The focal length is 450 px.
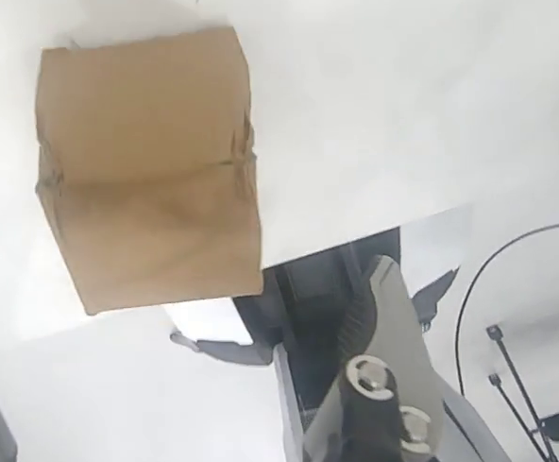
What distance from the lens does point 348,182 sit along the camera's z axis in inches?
11.24

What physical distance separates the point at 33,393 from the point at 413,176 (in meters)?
1.992

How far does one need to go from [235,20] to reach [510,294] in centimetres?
192.9

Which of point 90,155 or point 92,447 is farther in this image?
point 92,447

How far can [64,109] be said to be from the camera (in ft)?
0.464

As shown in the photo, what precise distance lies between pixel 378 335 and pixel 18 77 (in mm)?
179

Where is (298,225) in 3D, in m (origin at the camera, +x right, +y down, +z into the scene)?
(0.012, -0.003, 0.301)

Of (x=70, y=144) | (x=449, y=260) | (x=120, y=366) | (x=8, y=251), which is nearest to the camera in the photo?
(x=70, y=144)

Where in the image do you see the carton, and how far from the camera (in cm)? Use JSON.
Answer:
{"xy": [148, 173], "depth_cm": 14.1}

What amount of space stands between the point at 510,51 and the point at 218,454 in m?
2.581

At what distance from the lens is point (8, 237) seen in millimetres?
241

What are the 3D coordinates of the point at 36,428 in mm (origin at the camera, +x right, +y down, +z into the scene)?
(-1162, 978, 1967)

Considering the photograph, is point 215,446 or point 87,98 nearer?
point 87,98

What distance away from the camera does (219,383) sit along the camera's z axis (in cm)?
196.0

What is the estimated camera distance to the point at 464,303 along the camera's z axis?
1870 mm

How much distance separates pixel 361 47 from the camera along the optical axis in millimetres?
224

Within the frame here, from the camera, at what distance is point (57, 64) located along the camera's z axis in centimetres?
15.9

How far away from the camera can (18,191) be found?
8.67 inches
